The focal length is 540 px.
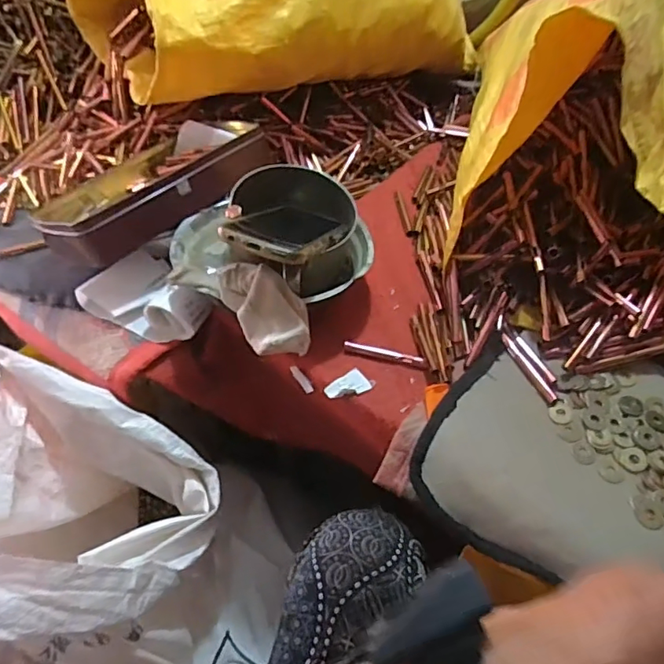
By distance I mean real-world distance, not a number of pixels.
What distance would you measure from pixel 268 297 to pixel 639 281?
13.97 inches

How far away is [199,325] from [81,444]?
177 mm

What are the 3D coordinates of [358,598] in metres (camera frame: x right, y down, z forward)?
(0.018, 0.179, 0.353)

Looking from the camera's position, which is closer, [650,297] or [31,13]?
[650,297]

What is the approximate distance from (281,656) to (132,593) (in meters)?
0.161

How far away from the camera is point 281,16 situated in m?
0.660

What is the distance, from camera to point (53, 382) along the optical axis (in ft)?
1.788

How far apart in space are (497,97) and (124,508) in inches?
27.33

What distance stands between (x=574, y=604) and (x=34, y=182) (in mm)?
819

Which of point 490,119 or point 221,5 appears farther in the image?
point 221,5

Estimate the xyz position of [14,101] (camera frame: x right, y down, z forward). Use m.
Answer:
(-0.477, -0.347, 0.860)

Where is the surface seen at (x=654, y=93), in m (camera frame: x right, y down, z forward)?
(0.298, -0.220, 0.482)

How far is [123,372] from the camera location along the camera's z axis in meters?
0.568

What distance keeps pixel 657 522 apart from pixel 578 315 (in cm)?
19.6

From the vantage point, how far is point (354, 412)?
1.677 feet

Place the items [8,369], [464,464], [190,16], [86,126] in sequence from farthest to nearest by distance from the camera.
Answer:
[86,126] > [190,16] > [8,369] > [464,464]

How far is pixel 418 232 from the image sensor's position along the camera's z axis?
25.99 inches

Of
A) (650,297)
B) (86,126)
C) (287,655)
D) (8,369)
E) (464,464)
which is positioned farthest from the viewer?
(86,126)

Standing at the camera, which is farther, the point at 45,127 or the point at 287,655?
the point at 45,127

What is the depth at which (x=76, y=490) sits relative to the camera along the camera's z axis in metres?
0.600

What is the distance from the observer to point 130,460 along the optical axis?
0.580 m

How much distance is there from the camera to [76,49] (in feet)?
2.821

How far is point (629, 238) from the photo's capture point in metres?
0.524
